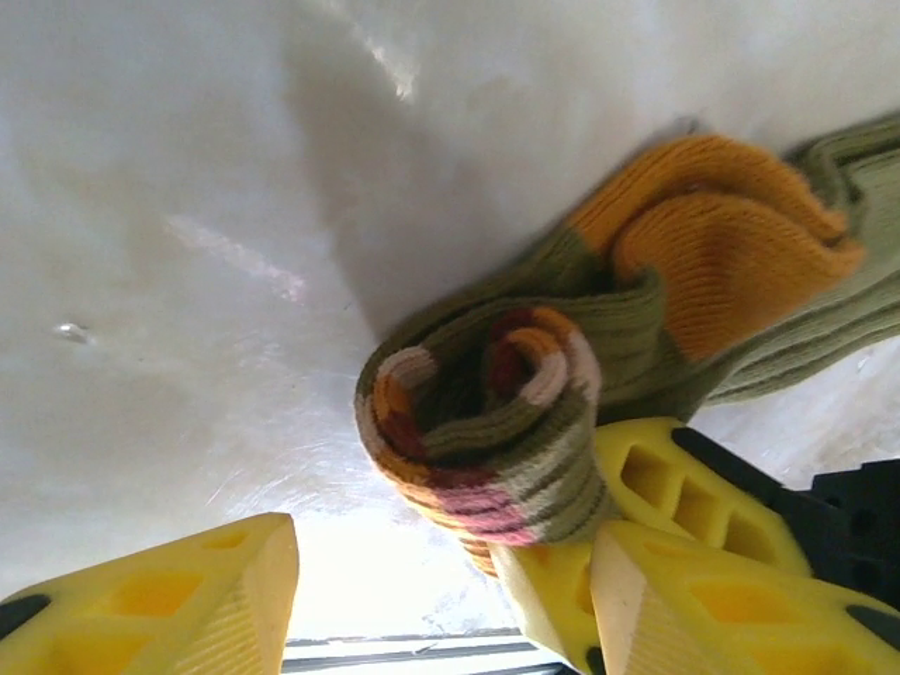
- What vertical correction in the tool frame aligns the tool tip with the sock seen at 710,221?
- Up by 4.7 cm.
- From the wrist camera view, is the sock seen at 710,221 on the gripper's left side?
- No.
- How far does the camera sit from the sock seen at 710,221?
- 10.3 cm.
